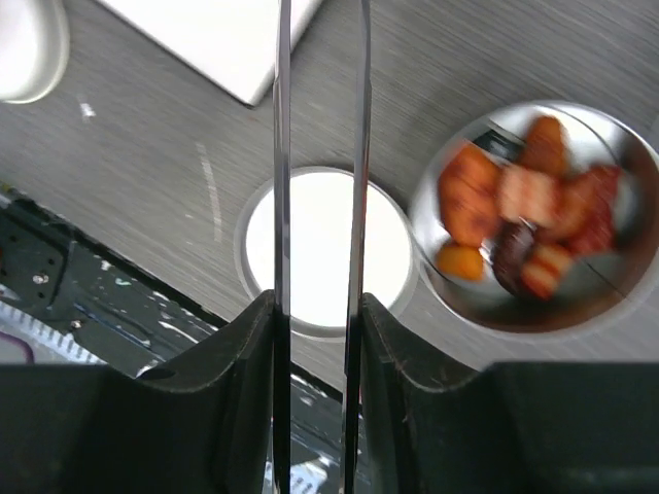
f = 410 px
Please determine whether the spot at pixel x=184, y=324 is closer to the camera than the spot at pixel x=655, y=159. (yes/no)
no

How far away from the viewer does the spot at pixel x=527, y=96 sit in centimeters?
25.7 centimetres

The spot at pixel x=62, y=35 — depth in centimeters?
29.6 centimetres

